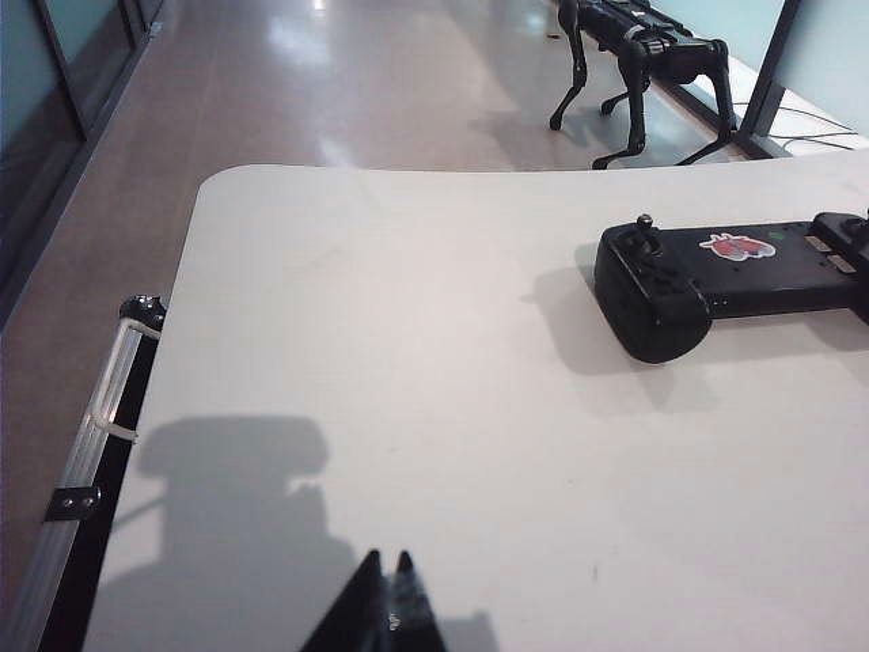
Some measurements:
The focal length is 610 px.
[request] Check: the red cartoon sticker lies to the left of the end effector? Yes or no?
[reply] no
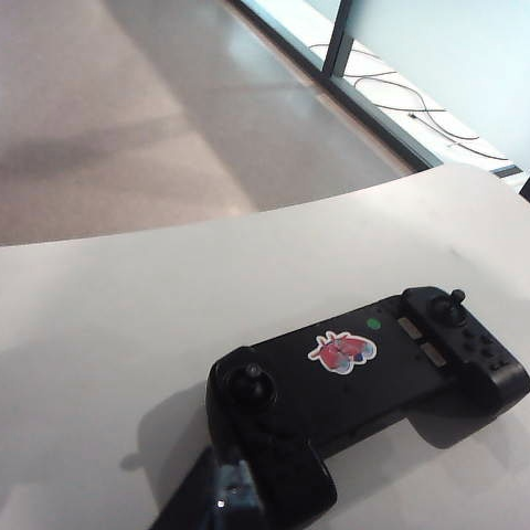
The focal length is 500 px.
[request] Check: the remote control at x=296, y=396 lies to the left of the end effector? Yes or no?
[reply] no
